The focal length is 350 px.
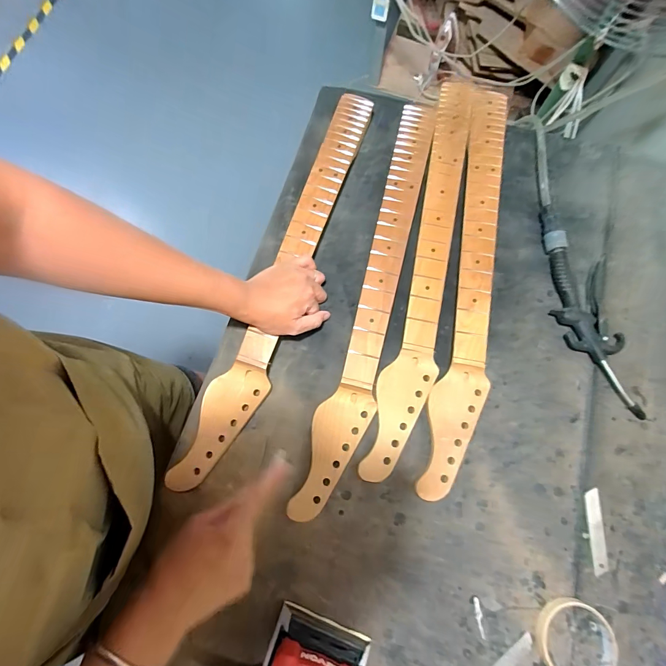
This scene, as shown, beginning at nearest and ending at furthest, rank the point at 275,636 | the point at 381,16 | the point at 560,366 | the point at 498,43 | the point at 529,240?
1. the point at 275,636
2. the point at 560,366
3. the point at 529,240
4. the point at 381,16
5. the point at 498,43

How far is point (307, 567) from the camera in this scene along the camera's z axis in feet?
1.43

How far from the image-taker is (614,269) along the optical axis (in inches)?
21.21

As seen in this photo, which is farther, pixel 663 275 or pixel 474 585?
pixel 663 275

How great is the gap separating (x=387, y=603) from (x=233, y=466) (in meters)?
0.25

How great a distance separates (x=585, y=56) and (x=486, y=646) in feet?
3.98

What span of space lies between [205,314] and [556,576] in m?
0.87

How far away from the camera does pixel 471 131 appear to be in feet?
1.89

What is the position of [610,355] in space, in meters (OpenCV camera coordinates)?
(0.393, 0.033, 0.501)

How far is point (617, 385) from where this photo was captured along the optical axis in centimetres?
48.7

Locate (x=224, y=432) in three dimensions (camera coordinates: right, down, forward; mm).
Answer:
(-142, 130, 465)

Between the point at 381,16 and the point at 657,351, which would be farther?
the point at 381,16

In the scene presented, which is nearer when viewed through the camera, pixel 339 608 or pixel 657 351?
pixel 339 608

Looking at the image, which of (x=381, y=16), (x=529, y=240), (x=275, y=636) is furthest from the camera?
(x=381, y=16)

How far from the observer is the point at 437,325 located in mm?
493

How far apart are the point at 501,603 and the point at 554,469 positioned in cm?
17.4

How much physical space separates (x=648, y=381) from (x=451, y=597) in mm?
394

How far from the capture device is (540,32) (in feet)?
4.38

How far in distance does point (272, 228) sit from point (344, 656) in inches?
21.96

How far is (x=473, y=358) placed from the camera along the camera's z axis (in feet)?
1.57

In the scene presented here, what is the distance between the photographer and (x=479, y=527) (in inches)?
17.46

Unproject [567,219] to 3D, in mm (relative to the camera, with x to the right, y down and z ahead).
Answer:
(377, -183, 569)

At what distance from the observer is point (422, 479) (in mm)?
446
